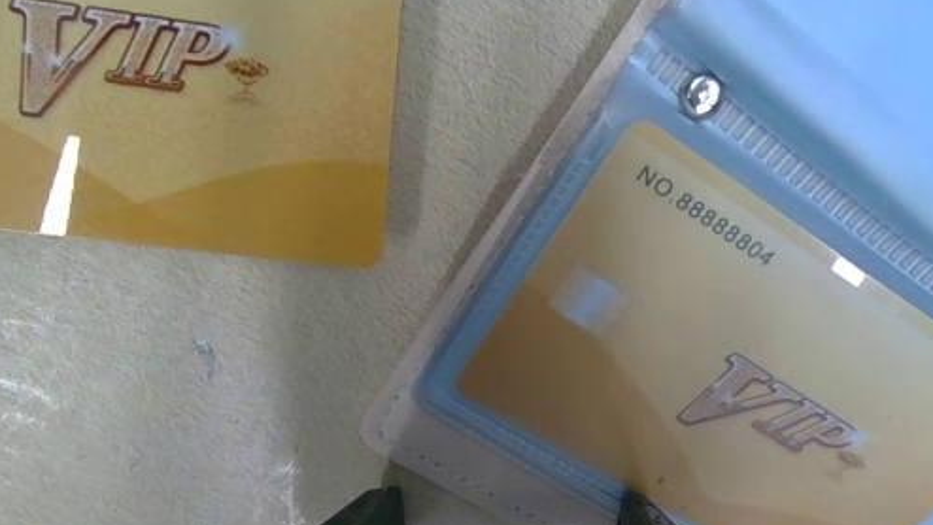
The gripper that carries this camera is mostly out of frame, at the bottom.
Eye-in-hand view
Sideways, where's the card seen at (697, 352) compared to the fingertips? 32mm to the right.
Report the distance the card seen at (697, 352) lies ahead of the fingertips along the gripper's heading. 12mm.
